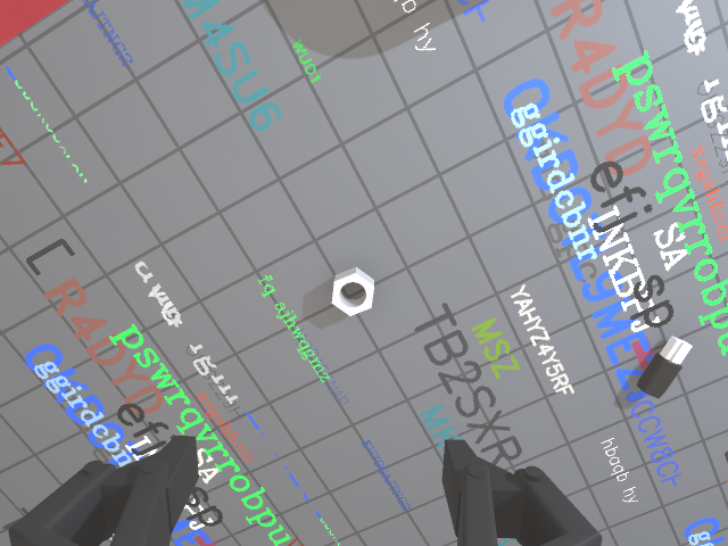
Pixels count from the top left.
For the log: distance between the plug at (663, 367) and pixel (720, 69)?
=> approx. 186 mm
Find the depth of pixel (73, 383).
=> approx. 341 mm
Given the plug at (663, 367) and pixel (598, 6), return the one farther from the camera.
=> the plug at (663, 367)
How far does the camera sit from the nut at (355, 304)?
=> approx. 313 mm
